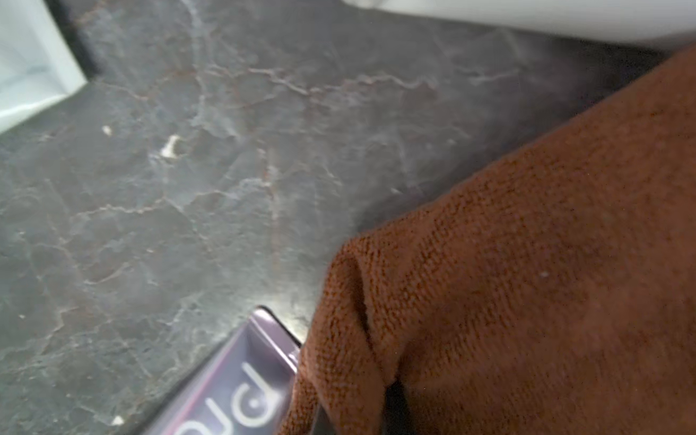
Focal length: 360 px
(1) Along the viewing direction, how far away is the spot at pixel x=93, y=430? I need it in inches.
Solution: 5.2
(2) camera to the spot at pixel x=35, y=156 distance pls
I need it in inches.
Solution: 4.4
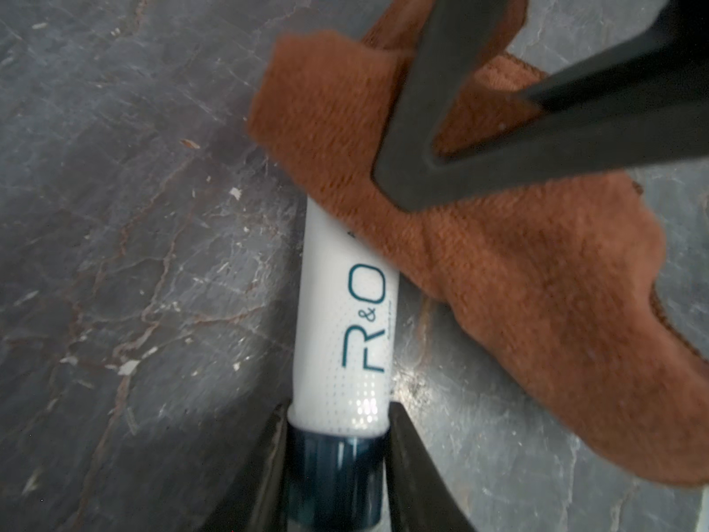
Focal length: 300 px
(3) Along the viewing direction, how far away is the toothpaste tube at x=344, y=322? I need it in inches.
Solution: 3.3
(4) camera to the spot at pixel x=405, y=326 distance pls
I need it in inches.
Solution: 4.8
